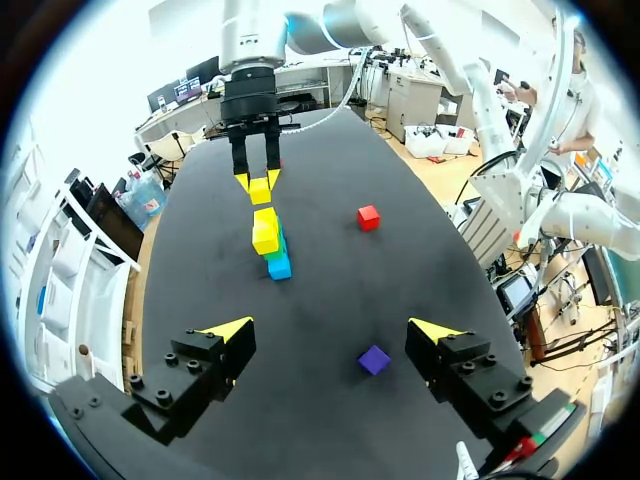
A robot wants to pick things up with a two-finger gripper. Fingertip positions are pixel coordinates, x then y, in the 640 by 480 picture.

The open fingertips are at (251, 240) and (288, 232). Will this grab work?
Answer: Yes

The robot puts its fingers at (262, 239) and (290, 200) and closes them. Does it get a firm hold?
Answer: No

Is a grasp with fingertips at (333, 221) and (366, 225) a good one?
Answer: No

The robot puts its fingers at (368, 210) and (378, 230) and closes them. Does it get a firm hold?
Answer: Yes

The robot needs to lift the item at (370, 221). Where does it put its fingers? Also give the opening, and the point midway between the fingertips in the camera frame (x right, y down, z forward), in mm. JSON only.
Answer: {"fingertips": [[354, 214], [382, 228]], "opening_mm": 62, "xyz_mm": [71, -43, 387]}

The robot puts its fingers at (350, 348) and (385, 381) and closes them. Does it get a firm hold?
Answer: Yes

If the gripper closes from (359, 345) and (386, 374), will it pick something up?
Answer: Yes

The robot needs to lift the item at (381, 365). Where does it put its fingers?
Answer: [[358, 374], [385, 347]]

